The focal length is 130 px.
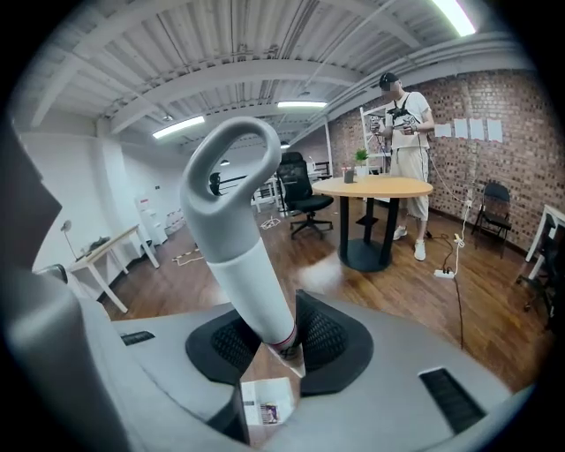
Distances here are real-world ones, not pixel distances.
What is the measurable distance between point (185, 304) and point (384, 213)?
13.009 feet

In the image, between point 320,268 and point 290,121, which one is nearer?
point 320,268

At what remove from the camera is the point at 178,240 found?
131.38 inches

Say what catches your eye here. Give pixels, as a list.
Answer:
- grey-and-white handle (236, 221)
- person (407, 114)

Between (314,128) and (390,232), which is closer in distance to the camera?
(390,232)

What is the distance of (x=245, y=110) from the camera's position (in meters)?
3.935

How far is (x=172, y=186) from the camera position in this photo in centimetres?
463.0

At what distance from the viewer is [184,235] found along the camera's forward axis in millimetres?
3658

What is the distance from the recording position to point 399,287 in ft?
3.303

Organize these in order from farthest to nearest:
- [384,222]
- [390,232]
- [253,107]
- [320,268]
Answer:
[253,107] → [384,222] → [320,268] → [390,232]

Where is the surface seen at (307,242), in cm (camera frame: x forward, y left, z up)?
(213.4, -44.4, -26.9)

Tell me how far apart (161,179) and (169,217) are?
1510 millimetres

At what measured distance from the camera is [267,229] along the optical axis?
2851 millimetres

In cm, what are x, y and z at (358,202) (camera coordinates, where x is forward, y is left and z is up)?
(348.6, -225.6, 66.8)

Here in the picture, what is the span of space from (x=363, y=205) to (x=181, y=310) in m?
4.250

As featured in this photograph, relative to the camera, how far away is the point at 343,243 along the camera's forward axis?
5.035ft

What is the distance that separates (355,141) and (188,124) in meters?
5.203

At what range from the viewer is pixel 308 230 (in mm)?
2468
